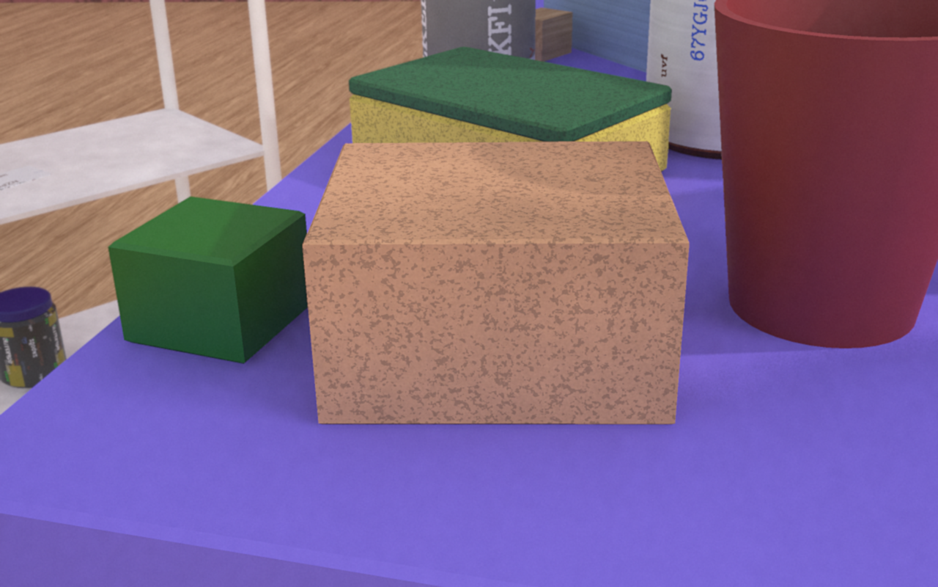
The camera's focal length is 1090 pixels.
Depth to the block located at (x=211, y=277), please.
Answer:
I'd say 10.8 inches.
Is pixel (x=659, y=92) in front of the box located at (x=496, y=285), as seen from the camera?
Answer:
No
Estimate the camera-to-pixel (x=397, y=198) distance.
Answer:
About 10.2 inches.
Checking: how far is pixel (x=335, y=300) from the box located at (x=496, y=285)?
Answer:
Roughly 1.4 inches.
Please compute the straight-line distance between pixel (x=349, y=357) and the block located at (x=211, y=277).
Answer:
I get 1.9 inches.
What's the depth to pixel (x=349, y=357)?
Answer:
Roughly 9.8 inches.
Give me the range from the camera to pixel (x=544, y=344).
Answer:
I'd estimate 9.7 inches.
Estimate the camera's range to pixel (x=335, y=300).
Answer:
About 9.5 inches from the camera.
